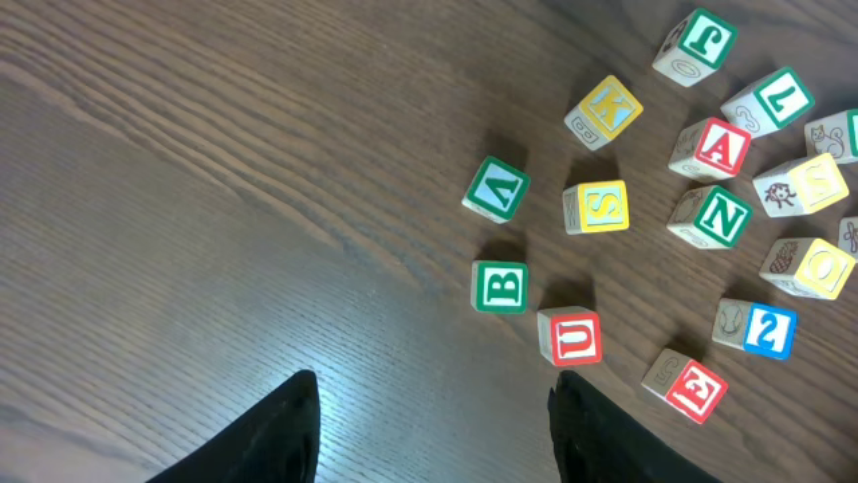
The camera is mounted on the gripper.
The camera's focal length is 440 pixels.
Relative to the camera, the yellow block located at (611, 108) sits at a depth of 264 millimeters.
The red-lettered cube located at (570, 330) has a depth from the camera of 261 millimeters.
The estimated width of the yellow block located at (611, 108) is 29 millimeters.
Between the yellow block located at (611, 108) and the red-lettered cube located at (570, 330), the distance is 137 millimeters.
